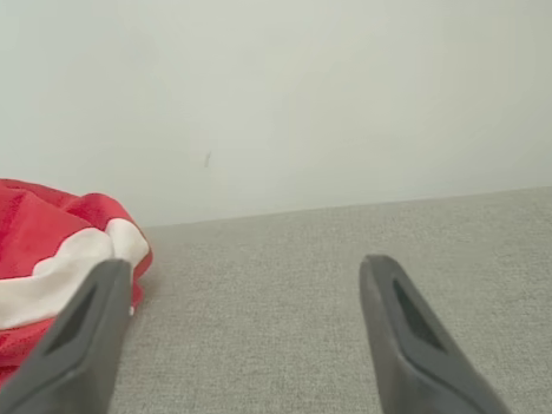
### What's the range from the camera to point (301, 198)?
Approx. 23.9 inches

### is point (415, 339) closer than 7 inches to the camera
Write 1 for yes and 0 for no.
1

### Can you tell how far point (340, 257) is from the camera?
Approx. 14.2 inches

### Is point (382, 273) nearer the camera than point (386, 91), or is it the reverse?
Point (382, 273)

